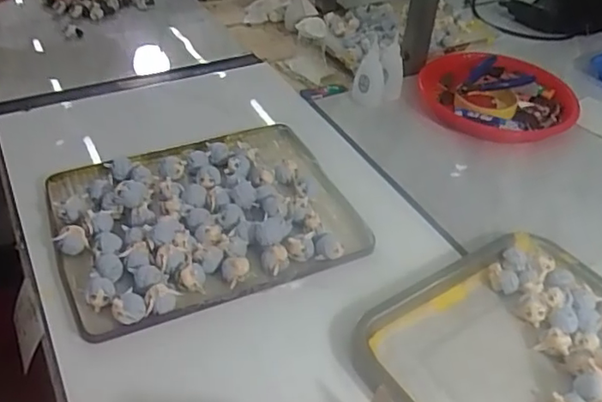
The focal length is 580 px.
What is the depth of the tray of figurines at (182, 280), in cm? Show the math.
Opposite edges: (59, 278), (339, 191)
Physical size ≈ 31.9 cm
Size in pixels = √((339 - 59)² + (278 - 191)²) = 293 px
Distance from the camera = focal length · physical size / size in pixels = 580 · 31.9 / 293 = 63.1 cm
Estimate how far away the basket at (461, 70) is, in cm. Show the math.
Opposite edges: (417, 77), (579, 118)
Physical size ≈ 24.3 cm
Size in pixels = √((579 - 417)² + (118 - 77)²) = 167 px
Distance from the camera = focal length · physical size / size in pixels = 580 · 24.3 / 167 = 84.4 cm
